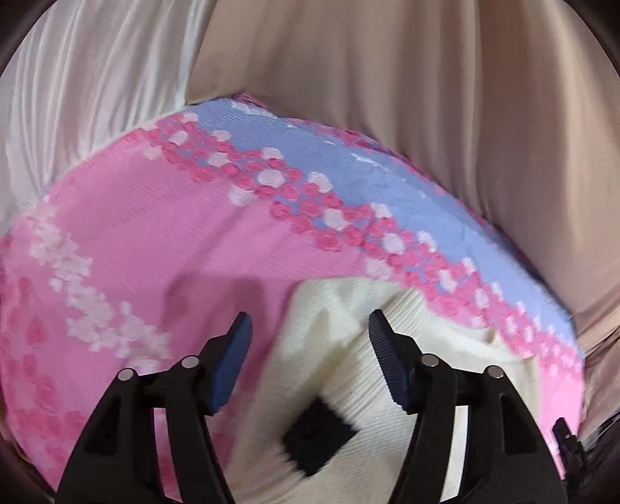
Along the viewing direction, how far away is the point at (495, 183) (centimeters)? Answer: 40.0
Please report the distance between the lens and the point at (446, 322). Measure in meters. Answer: 0.260
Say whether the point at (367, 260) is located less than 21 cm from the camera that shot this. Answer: No
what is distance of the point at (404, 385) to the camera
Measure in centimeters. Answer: 6.8
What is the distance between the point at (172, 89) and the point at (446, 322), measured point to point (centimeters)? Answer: 63.4
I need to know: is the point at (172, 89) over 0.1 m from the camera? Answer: Yes
